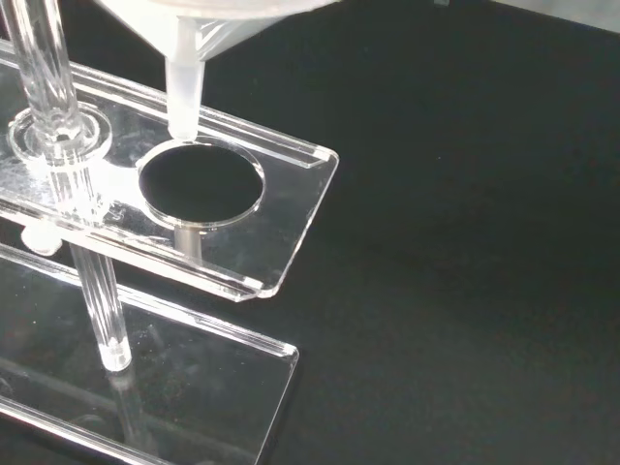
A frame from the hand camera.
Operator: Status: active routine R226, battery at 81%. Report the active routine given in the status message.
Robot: The active routine is R226.
Operator: The spot at (170, 312) further away than the stem at (182, 97)?
Robot: Yes
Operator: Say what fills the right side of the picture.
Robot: A plain black surface
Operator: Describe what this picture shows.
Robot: A clear plastic stand with a round hole and a transparent rod sits on a black surface, with a white funnel at the top.
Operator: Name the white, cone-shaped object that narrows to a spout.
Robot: A funnel
